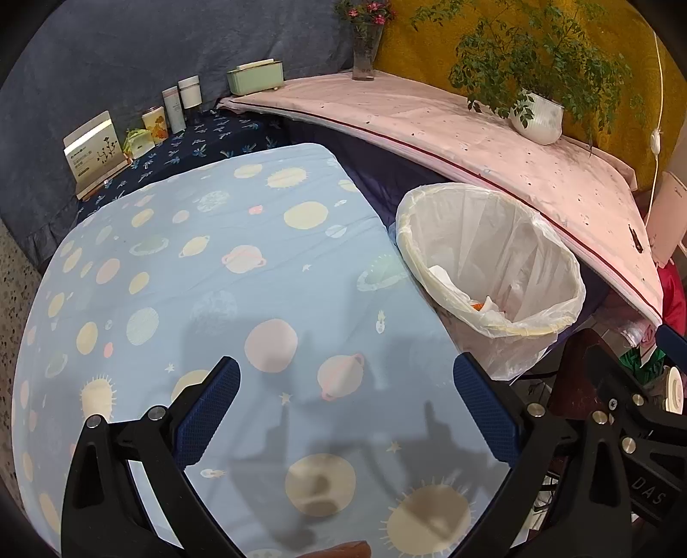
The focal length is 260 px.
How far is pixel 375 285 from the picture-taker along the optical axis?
249 mm

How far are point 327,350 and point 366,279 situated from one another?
0.265 feet

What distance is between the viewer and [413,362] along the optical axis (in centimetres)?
20.1

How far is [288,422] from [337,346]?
0.074 meters

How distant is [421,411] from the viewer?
17.5cm

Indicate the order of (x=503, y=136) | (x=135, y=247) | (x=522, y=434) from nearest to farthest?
(x=522, y=434) < (x=135, y=247) < (x=503, y=136)

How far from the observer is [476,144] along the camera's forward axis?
423 millimetres

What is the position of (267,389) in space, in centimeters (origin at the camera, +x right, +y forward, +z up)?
(-6.0, 18.7, -8.6)

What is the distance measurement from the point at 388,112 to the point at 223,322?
0.566 meters

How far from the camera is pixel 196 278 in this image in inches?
10.12

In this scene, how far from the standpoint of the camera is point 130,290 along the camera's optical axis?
246 millimetres

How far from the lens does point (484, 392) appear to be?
76 mm

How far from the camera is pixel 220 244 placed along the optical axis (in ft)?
0.950

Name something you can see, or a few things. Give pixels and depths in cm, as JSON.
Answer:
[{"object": "bin", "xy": [536, 328], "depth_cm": 19.7}, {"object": "blue cloth", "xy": [205, 274], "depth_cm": 26.0}]

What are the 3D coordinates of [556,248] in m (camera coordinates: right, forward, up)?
(0.287, 0.271, 0.041)

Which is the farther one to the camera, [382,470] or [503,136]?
[503,136]

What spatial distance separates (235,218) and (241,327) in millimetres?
164

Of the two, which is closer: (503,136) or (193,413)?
(193,413)
